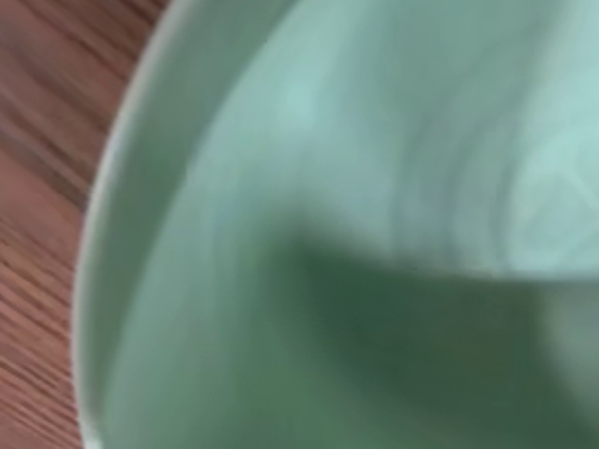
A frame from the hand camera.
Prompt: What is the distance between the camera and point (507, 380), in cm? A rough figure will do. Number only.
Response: 12

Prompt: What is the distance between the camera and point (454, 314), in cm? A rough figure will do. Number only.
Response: 11

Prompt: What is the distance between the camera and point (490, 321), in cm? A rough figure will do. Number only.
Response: 11

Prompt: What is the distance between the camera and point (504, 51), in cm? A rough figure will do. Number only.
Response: 9

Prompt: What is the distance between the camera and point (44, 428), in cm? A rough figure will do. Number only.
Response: 13

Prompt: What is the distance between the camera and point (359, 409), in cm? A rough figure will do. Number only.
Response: 11

